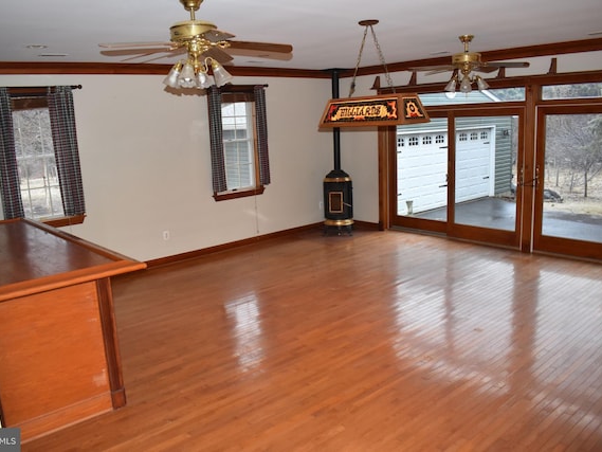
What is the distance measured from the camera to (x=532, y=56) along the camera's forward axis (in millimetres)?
6354

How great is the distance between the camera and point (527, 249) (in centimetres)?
688

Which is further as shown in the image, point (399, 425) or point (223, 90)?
point (223, 90)

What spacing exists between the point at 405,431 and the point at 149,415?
5.15ft

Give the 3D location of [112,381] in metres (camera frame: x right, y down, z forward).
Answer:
(-1.20, 0.99, 3.39)

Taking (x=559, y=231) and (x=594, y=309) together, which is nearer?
(x=594, y=309)

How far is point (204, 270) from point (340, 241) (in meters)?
2.18

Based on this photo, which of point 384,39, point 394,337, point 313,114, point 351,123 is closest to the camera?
point 351,123

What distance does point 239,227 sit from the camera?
767cm

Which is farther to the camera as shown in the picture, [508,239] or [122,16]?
[508,239]

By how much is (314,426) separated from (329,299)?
7.41 feet

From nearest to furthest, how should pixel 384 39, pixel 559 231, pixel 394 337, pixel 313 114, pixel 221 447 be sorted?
pixel 221 447 → pixel 394 337 → pixel 384 39 → pixel 559 231 → pixel 313 114

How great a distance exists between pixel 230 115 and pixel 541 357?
5.05m

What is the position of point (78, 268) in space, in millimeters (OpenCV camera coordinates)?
(-1341, 255, 3199)

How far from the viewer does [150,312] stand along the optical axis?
16.9 ft

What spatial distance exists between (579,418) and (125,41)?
14.4ft

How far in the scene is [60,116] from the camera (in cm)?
579

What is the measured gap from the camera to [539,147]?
261 inches

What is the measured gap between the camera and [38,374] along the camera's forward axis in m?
3.10

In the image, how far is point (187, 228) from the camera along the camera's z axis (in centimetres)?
707

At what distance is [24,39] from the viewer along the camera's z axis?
427cm

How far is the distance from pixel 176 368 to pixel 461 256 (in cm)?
414

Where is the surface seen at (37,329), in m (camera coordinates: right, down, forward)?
(-1.53, 0.60, 3.07)
